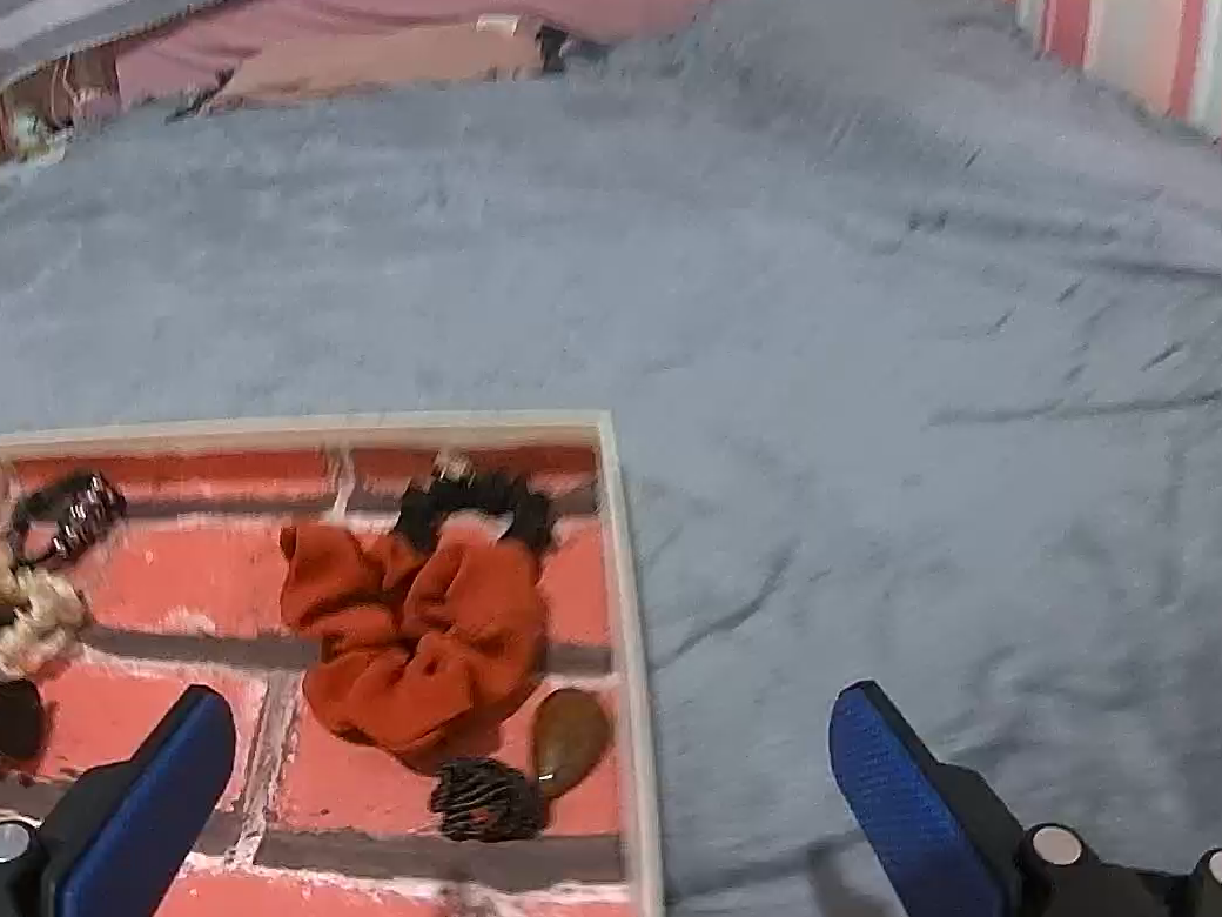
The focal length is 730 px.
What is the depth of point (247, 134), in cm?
97.2
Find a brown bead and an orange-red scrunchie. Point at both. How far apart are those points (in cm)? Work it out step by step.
Brown bead: at (568, 724), depth ≈ 22.7 cm
Orange-red scrunchie: at (430, 640), depth ≈ 22.4 cm
Difference across the image ≈ 5.2 cm
Depth difference = 22.7 - 22.4 = 0.3 cm
Total distance = sqrt(difference across the image^2 + depth difference^2) = sqrt(5.2^2 + 0.3^2) = 5.2 cm
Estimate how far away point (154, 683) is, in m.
0.25
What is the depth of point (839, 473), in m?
0.32
